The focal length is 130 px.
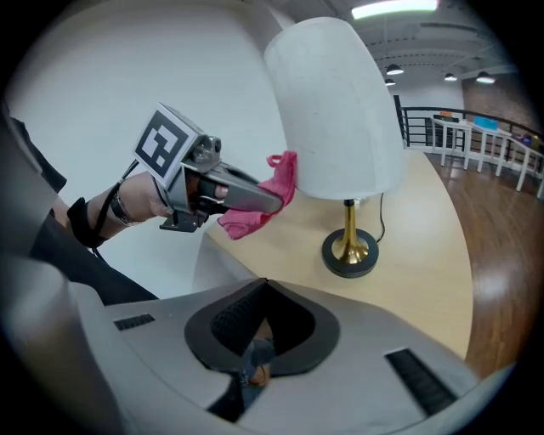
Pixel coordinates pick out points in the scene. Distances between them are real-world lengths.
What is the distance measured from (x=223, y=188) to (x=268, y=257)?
28.5 centimetres

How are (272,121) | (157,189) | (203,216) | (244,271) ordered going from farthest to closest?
1. (272,121)
2. (244,271)
3. (203,216)
4. (157,189)

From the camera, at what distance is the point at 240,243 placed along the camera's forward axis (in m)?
0.47

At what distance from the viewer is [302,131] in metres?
0.11

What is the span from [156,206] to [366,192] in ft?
0.80

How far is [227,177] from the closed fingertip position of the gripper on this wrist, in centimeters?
10.6

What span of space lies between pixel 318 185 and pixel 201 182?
0.13 metres

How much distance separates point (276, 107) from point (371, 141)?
1.22m

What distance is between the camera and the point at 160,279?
0.55 m

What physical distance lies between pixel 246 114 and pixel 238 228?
96.3 cm

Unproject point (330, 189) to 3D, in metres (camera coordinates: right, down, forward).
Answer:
(0.059, -0.026, 0.116)

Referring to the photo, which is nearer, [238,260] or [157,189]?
[157,189]

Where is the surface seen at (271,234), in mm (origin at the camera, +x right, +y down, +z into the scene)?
(10, 61, 447)

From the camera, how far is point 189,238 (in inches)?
25.64

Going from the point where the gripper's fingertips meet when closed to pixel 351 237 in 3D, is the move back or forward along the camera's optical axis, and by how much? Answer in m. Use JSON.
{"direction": "forward", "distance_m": 0.122}

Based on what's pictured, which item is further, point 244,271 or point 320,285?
point 244,271

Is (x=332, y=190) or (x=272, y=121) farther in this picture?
(x=272, y=121)

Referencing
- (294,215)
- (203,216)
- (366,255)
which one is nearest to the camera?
(203,216)

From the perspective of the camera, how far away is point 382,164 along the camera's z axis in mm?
86

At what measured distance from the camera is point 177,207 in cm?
12.6

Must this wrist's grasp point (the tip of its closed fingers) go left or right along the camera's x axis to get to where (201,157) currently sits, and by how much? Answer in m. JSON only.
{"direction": "left", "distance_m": 0.061}

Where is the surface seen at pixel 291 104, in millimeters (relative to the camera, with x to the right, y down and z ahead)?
(22, -110, 102)

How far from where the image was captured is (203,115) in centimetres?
58.0

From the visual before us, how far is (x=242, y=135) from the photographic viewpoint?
0.77 metres

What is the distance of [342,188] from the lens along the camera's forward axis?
108mm

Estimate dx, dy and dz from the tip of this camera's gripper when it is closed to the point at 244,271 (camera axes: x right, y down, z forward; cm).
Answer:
(-6.9, 11.9, 27.4)

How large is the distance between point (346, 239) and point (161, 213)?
1.066 feet
